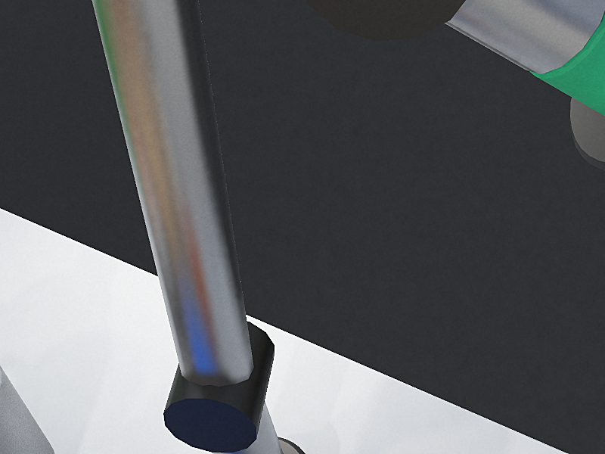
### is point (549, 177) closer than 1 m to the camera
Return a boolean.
False

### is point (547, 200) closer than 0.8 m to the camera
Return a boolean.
False

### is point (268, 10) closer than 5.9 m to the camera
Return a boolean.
True

